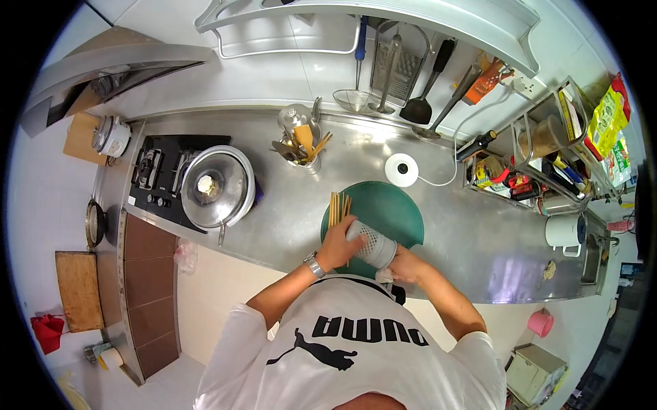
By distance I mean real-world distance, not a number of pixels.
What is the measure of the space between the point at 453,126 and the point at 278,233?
2.404 ft

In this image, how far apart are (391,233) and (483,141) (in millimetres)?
449

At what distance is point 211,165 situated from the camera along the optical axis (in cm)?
59.0

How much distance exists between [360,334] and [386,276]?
0.176m

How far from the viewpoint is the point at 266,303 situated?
38.7 cm

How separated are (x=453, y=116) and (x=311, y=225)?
632 mm

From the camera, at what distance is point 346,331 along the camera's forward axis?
0.282 m

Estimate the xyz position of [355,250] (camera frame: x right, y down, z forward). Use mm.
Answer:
(49, 75, 411)

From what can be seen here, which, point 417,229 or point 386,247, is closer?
point 386,247

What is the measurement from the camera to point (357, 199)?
2.336 feet

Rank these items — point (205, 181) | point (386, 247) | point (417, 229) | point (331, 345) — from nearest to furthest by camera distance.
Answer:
point (331, 345), point (386, 247), point (205, 181), point (417, 229)

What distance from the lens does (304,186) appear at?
2.501 ft

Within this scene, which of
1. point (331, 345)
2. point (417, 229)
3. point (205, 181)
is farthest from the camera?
point (417, 229)

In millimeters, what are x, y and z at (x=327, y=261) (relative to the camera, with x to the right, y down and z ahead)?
(-5, 97, 417)

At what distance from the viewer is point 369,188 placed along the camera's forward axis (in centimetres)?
70.7

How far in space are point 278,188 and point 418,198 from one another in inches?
20.00

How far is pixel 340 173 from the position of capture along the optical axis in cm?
115.8

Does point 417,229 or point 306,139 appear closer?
point 306,139

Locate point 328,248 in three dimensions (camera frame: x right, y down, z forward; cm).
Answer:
(-0.5, 7.4, 43.1)

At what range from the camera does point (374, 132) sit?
0.974 m

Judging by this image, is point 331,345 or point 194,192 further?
point 194,192

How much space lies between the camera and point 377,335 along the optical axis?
10.84 inches

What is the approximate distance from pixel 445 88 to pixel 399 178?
1.142 ft
